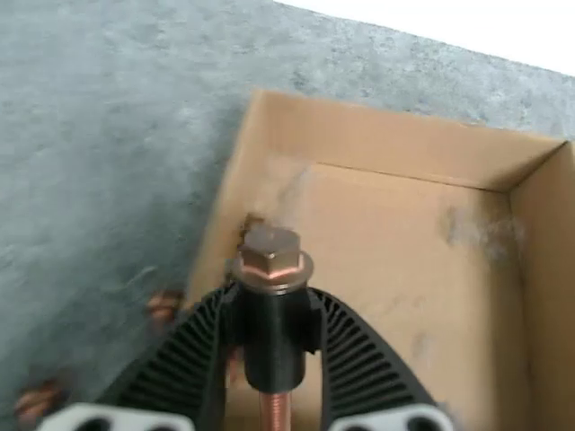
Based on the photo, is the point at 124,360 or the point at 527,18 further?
the point at 527,18

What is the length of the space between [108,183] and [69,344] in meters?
0.089

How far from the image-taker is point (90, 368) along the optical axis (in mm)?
183

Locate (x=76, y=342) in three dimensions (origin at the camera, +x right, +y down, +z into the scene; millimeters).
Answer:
(-102, 58, 187)

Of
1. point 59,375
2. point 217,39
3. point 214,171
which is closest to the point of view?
point 59,375

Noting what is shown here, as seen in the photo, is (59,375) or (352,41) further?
(352,41)

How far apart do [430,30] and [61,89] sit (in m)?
0.262

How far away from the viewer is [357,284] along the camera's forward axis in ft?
0.685

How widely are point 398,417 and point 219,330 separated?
4.9 cm

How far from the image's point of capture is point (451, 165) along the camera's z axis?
22.6 cm

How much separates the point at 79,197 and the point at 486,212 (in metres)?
0.228

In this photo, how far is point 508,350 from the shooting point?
0.647 feet

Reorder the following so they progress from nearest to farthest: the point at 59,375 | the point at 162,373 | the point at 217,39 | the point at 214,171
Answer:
the point at 162,373 → the point at 59,375 → the point at 214,171 → the point at 217,39

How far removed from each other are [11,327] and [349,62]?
25.8 cm

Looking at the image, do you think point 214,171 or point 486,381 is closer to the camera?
point 486,381

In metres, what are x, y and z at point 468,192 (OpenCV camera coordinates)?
(0.099, -0.014, 0.238)

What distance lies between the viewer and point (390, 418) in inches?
2.97

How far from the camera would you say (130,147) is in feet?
0.798

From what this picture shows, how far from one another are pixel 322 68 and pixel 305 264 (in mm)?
211

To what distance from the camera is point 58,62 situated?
272mm

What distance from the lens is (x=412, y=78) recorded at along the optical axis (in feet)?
0.949

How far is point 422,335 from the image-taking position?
0.198m

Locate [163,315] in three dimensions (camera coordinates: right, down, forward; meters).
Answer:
(-0.064, 0.047, 0.190)
